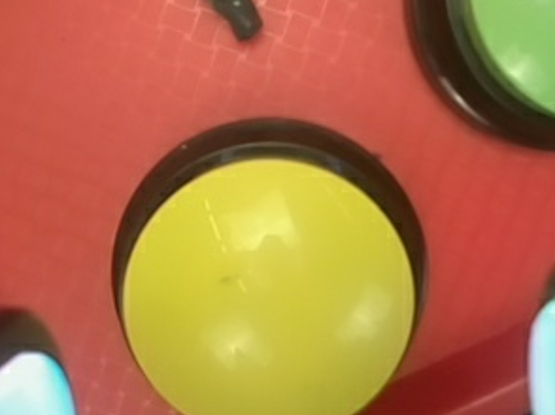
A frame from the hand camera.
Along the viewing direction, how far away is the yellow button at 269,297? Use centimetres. The depth of the yellow button at 269,297 is 14.3 cm.
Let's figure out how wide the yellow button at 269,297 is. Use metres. From the image, the width of the yellow button at 269,297 is estimated at 0.068 m.
